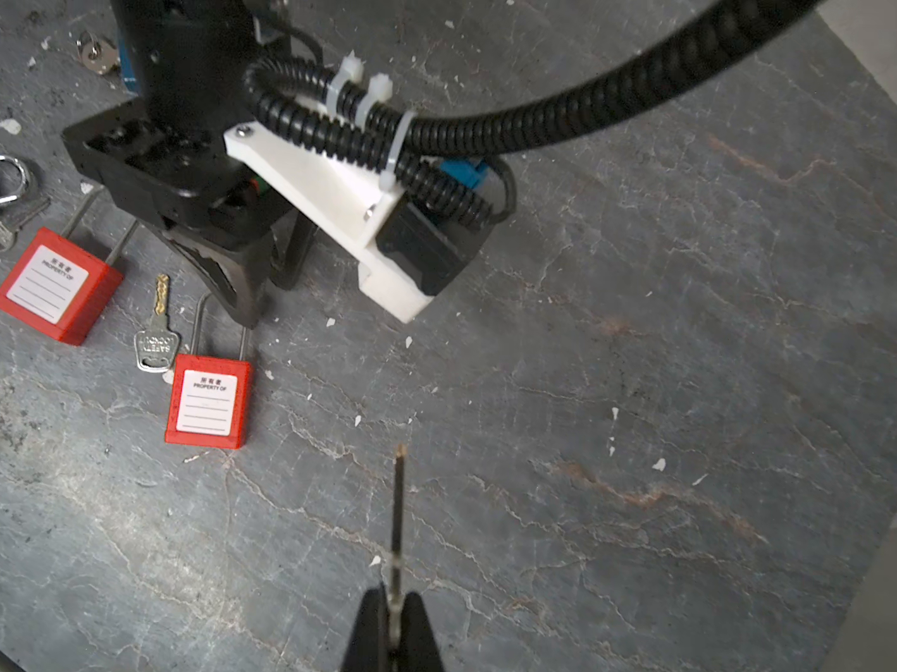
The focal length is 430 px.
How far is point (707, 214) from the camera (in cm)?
32.7
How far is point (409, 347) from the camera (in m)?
0.27
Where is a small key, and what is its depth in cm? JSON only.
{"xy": [159, 342], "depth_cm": 24.5}
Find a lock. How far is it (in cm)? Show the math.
Pixel: (209, 403)
Endpoints: (175, 365), (252, 376)
Size in the image = √((252 − 175)² + (376 − 365)²) = 78 px
Physical size ≈ 4.0 cm
Distance = focal length × physical size ÷ size in the image = 430 × 4.0 ÷ 78 = 22.1 cm
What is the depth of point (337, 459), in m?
0.26
